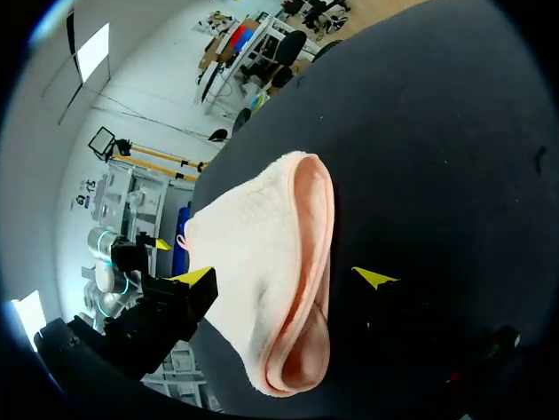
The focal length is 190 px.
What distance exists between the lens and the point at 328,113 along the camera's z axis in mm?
166

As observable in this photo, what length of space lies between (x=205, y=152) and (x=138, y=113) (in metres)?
1.213

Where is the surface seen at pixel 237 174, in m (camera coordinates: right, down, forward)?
(-0.080, -0.067, 0.345)

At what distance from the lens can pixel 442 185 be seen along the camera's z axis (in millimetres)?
74

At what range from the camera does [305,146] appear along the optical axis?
0.187 meters

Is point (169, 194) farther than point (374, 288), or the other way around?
point (169, 194)

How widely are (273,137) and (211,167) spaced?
0.397 m

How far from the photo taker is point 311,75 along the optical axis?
204 millimetres

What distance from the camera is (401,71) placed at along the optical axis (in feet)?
0.316

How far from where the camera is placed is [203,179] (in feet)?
2.202

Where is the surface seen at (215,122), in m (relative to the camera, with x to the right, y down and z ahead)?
(-0.931, -1.242, 2.368)

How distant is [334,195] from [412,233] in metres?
0.069

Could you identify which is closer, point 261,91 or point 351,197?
point 351,197

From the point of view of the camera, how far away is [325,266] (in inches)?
4.88

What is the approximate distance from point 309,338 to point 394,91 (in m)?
0.200

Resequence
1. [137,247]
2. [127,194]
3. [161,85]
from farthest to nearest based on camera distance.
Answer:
[161,85], [127,194], [137,247]

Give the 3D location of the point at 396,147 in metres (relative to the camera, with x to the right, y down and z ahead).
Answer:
(0.078, -0.042, 0.102)

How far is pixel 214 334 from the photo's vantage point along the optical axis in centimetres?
31.3

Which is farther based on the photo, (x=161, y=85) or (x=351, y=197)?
(x=161, y=85)

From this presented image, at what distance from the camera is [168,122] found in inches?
79.37

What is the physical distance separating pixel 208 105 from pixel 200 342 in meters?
2.238

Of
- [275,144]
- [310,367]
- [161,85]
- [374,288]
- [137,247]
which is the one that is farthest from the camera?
[161,85]

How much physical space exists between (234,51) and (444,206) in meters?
2.095
